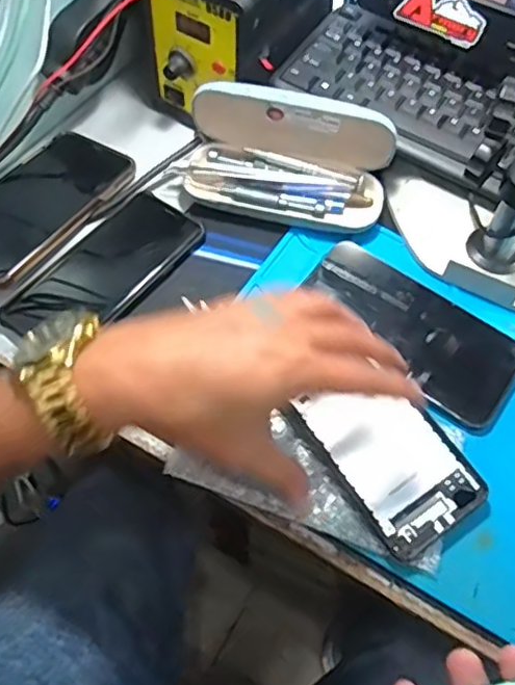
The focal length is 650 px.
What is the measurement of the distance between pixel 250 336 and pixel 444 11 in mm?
325

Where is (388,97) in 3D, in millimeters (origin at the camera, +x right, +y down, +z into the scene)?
(107, -201, 513)

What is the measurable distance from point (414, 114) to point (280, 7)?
0.445 ft

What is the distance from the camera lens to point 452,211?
50.8cm

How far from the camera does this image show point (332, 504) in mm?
401

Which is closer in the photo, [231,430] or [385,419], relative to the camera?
[231,430]

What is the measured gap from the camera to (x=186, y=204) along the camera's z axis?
533 mm

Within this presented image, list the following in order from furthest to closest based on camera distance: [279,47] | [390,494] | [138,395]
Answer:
[279,47]
[390,494]
[138,395]

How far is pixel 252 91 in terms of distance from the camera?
0.473 m

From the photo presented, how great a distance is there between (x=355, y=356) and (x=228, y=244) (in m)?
0.194

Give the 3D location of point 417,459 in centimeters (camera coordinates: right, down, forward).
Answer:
(10.0, 7.3, 40.8)

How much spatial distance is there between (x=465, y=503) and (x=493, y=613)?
0.200 feet

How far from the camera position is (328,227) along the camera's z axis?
510 mm

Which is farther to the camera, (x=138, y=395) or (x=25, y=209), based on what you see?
(x=25, y=209)

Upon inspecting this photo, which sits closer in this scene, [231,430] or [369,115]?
[231,430]

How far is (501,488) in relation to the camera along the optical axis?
0.411 meters

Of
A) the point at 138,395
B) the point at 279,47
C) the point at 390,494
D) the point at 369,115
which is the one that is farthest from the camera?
the point at 279,47

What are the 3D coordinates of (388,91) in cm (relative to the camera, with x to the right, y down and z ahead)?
(10.8, -20.6, 51.6)

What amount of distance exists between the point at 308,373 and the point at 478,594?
0.173 m

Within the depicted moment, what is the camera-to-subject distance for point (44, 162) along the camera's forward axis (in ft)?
1.790

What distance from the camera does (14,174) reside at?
1.739 ft

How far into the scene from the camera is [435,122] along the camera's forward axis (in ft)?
1.656

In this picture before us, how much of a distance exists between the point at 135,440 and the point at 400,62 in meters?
0.374
